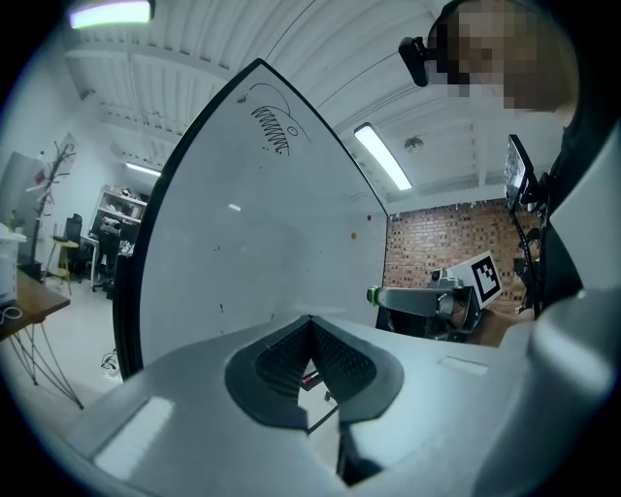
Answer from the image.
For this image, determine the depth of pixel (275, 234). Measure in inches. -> About 12.3 inches from the camera.
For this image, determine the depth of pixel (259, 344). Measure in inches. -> About 2.5 inches from the camera.
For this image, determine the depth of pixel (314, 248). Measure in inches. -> About 16.3 inches from the camera.
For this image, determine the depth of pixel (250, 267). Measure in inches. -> About 10.6 inches from the camera.
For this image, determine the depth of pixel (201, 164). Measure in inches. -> About 7.5 inches from the camera.
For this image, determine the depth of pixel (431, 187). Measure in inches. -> About 80.4 inches from the camera.
